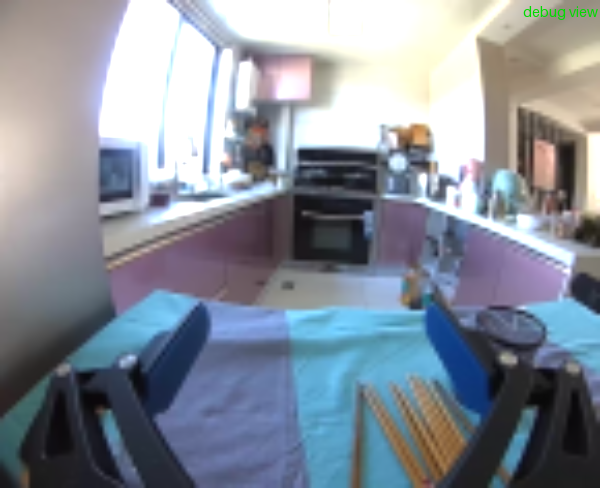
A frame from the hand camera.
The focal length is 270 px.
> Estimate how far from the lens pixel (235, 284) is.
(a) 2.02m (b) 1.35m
(b) 1.35m
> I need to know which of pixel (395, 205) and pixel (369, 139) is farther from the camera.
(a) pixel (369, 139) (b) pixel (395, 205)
(a) pixel (369, 139)
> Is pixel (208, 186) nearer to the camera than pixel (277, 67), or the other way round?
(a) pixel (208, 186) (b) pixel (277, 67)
(a) pixel (208, 186)
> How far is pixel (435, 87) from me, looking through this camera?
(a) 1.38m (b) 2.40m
(b) 2.40m
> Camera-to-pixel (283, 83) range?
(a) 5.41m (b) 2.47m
(b) 2.47m
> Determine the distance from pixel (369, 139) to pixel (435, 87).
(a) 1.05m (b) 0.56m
(a) 1.05m
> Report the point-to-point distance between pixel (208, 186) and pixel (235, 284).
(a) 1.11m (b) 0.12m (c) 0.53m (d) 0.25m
(a) 1.11m
